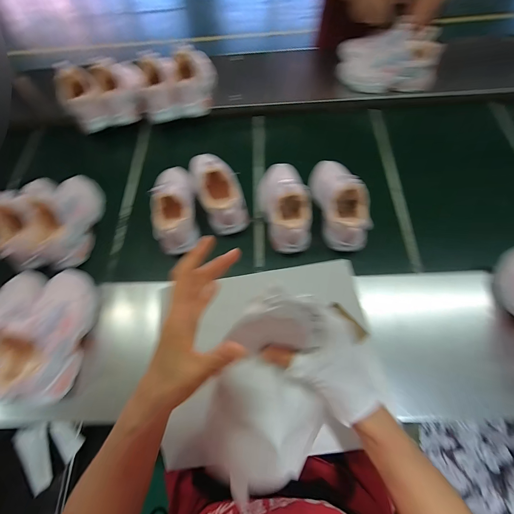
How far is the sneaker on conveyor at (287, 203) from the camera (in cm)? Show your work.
Edges: (276, 163), (294, 253)
Real span ≈ 18.9 cm
Span in the image = √((294 - 276)² + (253 - 163)²) = 92 px
Focal length ≈ 270 px
Distance = focal length · real span / span in the image = 270 · 18.9 / 92 = 55.5 cm
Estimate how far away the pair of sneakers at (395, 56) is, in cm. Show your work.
Edges: (336, 51), (442, 51)
Real span ≈ 27.2 cm
Span in the image = 442 - 336 = 106 px
Distance = focal length · real span / span in the image = 270 · 27.2 / 106 = 69.3 cm
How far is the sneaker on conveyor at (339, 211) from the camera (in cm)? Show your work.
Edges: (330, 160), (356, 251)
Real span ≈ 19.1 cm
Span in the image = √((356 - 330)² + (251 - 160)²) = 95 px
Distance = focal length · real span / span in the image = 270 · 19.1 / 95 = 54.3 cm
